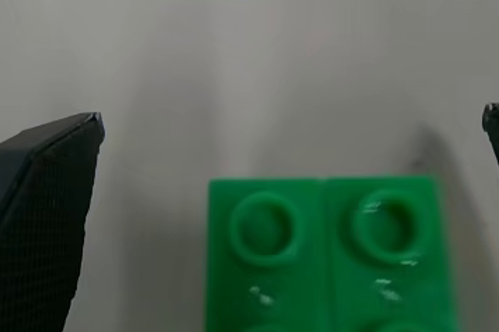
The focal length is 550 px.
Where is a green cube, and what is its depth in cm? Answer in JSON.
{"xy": [332, 328], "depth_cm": 6.9}
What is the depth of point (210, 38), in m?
0.120
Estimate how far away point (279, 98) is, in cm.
11.4
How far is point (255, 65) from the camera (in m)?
0.117
